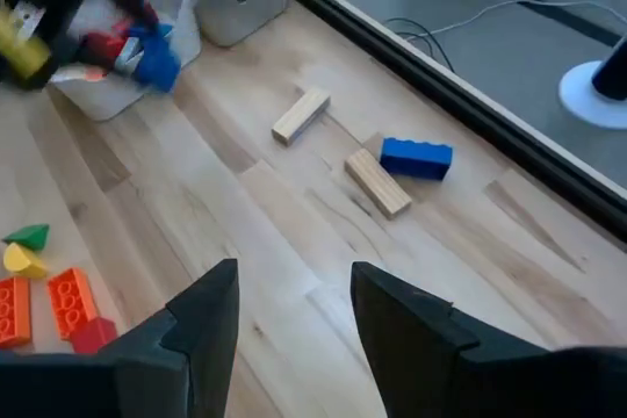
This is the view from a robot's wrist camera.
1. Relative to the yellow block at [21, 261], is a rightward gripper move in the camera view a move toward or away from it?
away from
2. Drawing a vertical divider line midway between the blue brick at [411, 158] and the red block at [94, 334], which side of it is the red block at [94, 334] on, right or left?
left
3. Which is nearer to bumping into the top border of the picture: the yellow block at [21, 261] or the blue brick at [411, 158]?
the blue brick
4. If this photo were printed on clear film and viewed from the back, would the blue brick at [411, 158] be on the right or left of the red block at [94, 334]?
left
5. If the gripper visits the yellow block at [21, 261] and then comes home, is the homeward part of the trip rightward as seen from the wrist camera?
yes
